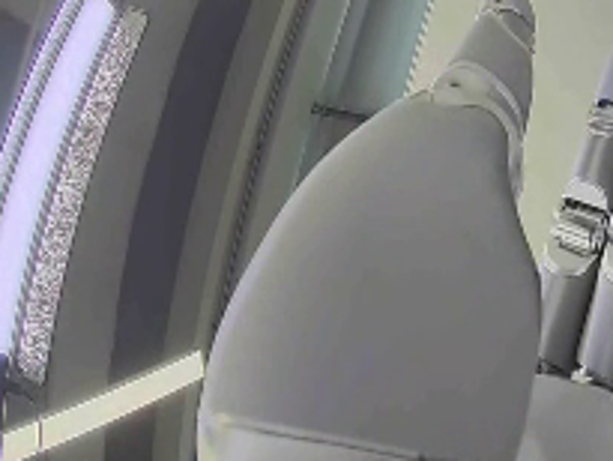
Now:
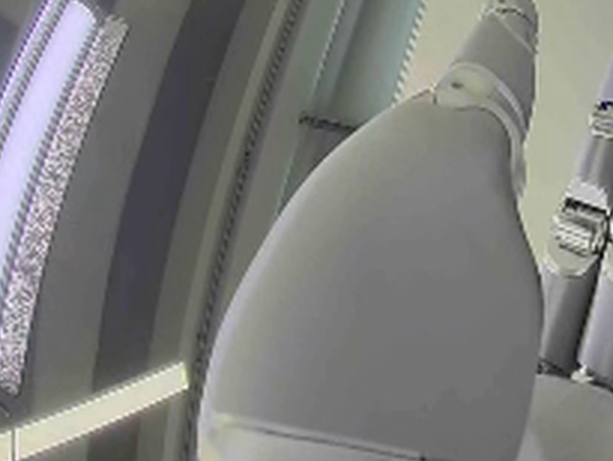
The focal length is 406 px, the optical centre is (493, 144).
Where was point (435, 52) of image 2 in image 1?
[445, 38]
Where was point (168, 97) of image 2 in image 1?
[180, 90]
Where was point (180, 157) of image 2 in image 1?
[193, 148]
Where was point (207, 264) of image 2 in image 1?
[222, 254]
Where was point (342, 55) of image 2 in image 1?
[352, 43]
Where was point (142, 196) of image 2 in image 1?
[155, 188]
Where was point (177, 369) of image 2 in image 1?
[192, 360]
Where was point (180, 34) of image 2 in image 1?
[191, 27]
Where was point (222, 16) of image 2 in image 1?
[232, 8]
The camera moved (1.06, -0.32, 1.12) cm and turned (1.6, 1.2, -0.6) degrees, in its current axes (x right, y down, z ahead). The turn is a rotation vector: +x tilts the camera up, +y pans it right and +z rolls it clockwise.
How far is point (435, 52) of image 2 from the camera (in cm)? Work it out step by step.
Match in image 1: (445, 38)
Lens distortion: too large to triangulate
Estimated depth: about 129.4 cm
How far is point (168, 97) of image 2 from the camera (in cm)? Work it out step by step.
Match in image 1: (180, 90)
Lens distortion: too large to triangulate
Estimated depth: about 153.9 cm
